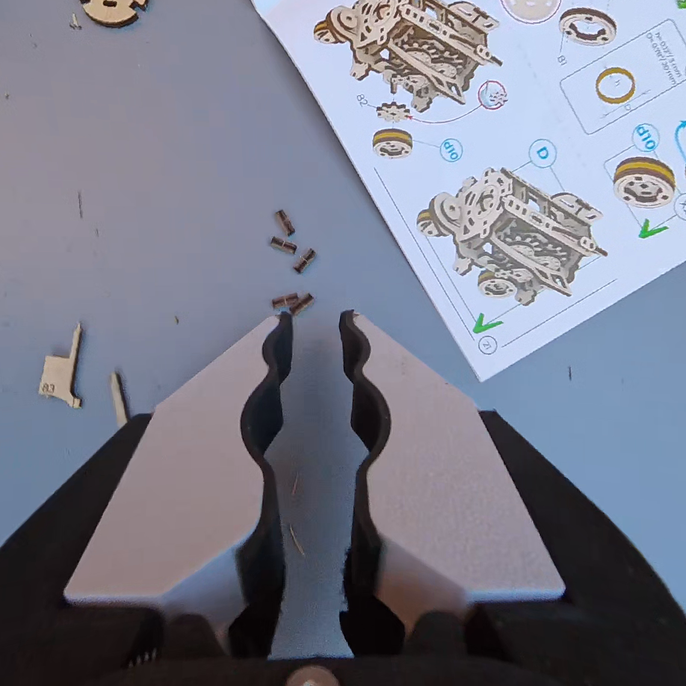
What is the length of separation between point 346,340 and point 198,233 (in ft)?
0.25

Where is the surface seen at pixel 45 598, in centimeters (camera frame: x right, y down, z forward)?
(-3.9, 3.4, 6.0)

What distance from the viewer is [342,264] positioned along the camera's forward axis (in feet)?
0.56

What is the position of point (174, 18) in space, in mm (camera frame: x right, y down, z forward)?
(-61, -115, 175)

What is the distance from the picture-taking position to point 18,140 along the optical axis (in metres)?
0.17

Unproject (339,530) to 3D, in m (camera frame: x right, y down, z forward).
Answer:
(-0.002, 0.063, 0.160)

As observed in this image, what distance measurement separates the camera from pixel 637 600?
2.51 inches

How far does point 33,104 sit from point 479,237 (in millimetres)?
163

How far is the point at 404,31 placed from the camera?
0.17m

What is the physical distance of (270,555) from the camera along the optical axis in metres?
0.07

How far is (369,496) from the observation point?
77 millimetres

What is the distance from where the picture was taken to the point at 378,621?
157 millimetres

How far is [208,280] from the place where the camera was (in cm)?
16.6

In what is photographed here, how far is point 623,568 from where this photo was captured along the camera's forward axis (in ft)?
0.22
